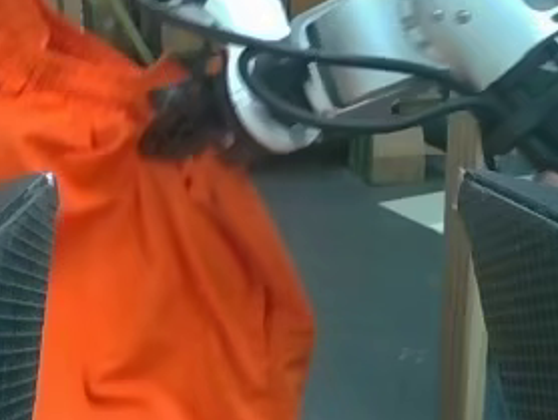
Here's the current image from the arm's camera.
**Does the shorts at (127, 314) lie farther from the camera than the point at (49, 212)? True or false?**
true

